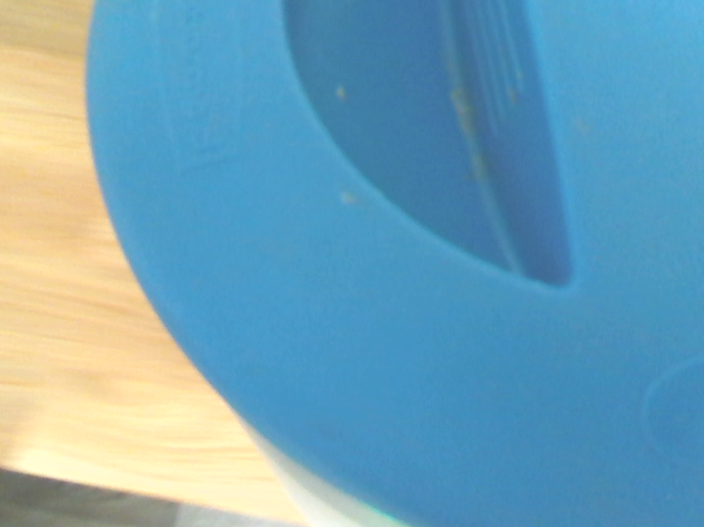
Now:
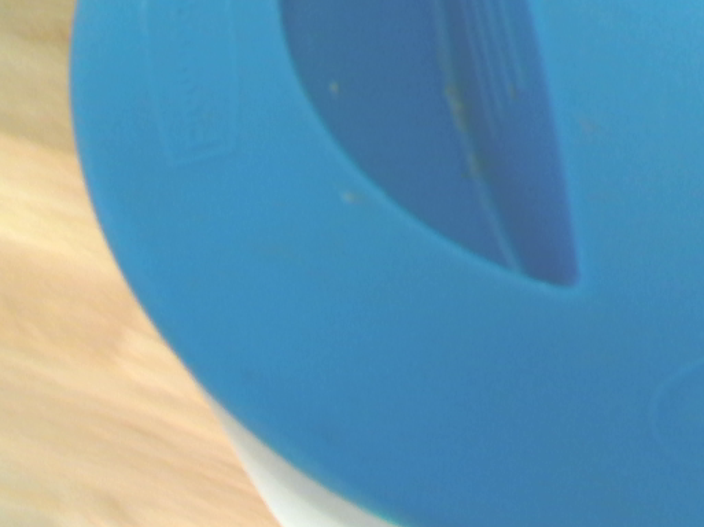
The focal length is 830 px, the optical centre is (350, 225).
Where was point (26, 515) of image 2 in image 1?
[12, 396]
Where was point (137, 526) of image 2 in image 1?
[120, 396]
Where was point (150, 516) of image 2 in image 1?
[131, 387]
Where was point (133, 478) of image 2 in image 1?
[111, 353]
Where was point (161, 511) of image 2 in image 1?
[141, 381]
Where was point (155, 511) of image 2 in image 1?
[135, 381]
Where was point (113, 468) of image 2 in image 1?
[91, 346]
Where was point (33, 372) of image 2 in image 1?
[4, 264]
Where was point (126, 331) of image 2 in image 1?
[90, 219]
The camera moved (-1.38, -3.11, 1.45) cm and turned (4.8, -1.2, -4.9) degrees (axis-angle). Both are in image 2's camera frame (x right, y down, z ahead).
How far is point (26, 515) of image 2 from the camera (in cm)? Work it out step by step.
Same point in image 1: (12, 396)
Lens distortion: small
Corrected for the turn = (12, 396) rotated by (-4.8, 1.2, 4.9) degrees = (9, 439)
Disparity in y = 439 - 515 = -76 px
Pixels from centre = 439 - 225 = 214 px
Depth = (focal length * move down - pixels from centre * move ahead) / disparity = (830 * (-3.11) - 214 * 1.45) / (-76) = (-2581.3 - 310.3) / (-76) = -2891.6 / (-76) = 38.0 cm
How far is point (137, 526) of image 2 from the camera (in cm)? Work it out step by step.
Same point in image 1: (120, 396)
Lens distortion: small
Corrected for the turn = (120, 396) rotated by (-4.8, 1.2, 4.9) degrees = (117, 449)
Disparity in y = 449 - 526 = -77 px
Pixels from centre = 449 - 225 = 224 px
Depth = (focal length * move down - pixels from centre * move ahead) / disparity = (830 * (-3.11) - 224 * 1.45) / (-77) = (-2581.3 - 324.8) / (-77) = -2906.1 / (-77) = 37.7 cm
